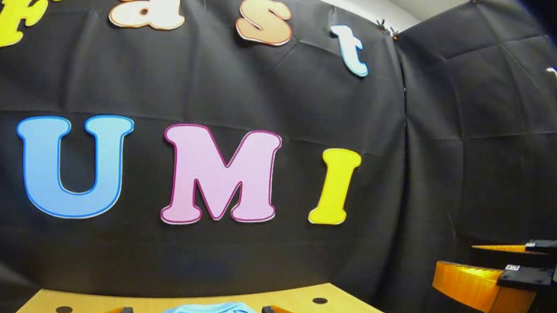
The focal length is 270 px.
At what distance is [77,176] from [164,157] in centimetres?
25.2

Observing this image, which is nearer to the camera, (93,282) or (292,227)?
(93,282)

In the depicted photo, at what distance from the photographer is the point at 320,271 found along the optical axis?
94.2 centimetres

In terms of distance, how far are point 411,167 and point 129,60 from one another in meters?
1.144

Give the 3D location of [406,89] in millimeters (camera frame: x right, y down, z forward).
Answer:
(635, -377, 1146)

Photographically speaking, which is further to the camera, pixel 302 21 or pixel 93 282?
pixel 302 21

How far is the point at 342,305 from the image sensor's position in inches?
30.06

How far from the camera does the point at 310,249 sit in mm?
913

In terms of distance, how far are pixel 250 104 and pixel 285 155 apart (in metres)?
0.214

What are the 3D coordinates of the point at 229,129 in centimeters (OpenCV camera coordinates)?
(-14.3, -9.3, 78.8)

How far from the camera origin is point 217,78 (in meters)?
0.786

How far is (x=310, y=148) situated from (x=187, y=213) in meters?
0.470

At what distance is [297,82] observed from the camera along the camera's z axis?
91.0cm

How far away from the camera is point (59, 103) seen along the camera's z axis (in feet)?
1.812

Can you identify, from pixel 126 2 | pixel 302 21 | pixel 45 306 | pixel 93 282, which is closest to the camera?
pixel 45 306

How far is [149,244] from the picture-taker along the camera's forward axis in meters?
0.655

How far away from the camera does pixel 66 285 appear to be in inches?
21.35

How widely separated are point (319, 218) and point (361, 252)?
0.972ft

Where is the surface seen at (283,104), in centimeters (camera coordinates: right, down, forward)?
(2.4, -19.6, 88.0)

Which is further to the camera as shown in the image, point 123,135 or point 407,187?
point 407,187

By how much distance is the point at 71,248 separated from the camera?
0.544 metres

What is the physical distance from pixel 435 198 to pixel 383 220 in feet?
0.829

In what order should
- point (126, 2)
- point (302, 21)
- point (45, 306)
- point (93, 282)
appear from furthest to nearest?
point (302, 21) > point (126, 2) > point (93, 282) > point (45, 306)
